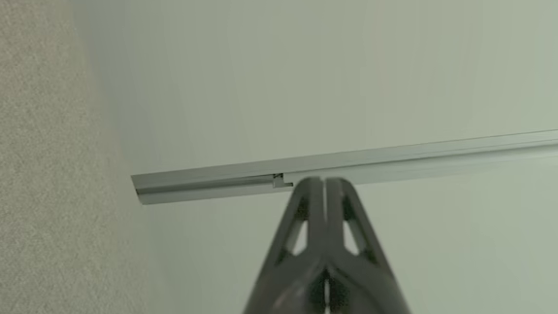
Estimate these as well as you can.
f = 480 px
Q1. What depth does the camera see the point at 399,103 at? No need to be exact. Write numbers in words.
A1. Thirty inches.

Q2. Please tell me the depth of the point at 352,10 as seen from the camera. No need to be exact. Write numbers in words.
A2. Twenty-seven inches.

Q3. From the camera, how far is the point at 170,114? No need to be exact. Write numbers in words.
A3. Thirty inches.

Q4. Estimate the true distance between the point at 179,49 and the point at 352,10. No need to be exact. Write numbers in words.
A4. Ten inches.

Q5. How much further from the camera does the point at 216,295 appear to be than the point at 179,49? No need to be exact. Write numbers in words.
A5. Nine inches.

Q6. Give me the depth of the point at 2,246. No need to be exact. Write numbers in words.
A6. Ten inches.

